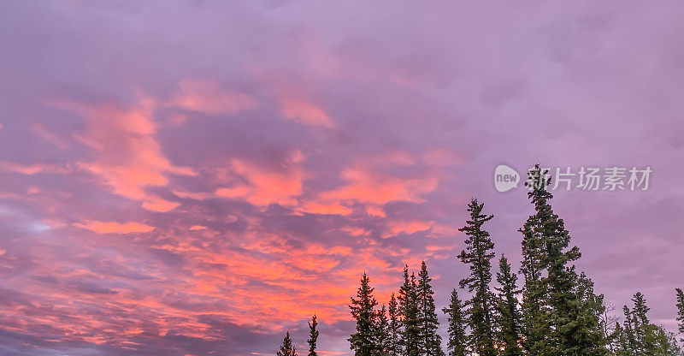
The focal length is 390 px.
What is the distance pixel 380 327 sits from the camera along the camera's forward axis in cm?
5491

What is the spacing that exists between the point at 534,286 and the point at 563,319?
250 inches

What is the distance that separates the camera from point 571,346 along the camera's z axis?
105 ft

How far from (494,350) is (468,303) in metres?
5.17

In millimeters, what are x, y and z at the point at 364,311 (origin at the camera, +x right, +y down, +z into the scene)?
(3042, 17853, 52625)

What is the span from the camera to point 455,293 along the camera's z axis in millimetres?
56906

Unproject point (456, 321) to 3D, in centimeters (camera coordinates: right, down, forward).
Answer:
(1536, 1928, 5275)

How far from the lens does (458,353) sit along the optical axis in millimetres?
48875

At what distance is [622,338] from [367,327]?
3355cm

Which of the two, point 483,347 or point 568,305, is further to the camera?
point 483,347

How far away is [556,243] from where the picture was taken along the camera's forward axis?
110ft

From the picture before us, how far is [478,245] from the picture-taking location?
40.0 metres

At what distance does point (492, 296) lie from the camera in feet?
126

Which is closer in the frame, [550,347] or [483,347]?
[550,347]

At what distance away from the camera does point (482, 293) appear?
38.5m

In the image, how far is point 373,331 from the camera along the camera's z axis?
171 feet

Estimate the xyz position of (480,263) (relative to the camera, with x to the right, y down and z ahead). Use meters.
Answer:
(13.82, 8.46, 38.97)

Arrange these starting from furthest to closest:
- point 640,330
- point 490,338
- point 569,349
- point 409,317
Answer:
1. point 640,330
2. point 409,317
3. point 490,338
4. point 569,349

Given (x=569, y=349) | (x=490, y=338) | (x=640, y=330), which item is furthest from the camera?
(x=640, y=330)

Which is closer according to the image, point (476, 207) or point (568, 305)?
point (568, 305)

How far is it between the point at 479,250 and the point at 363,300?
64.3 feet

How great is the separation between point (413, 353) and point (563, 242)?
2487cm

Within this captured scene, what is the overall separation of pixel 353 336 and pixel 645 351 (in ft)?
134
